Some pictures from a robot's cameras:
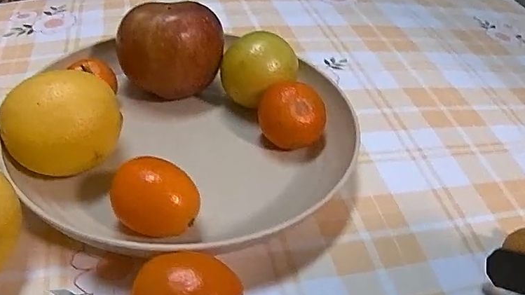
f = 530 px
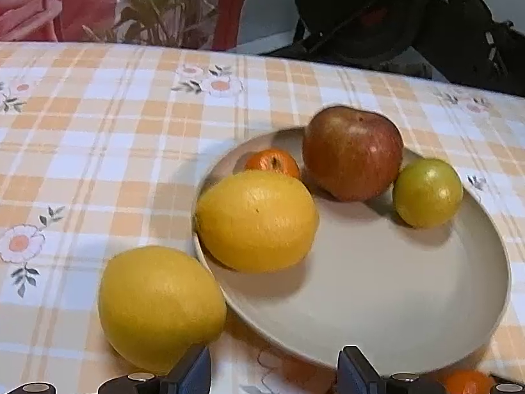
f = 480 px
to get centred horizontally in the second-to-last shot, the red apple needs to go right.
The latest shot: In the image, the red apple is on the right.
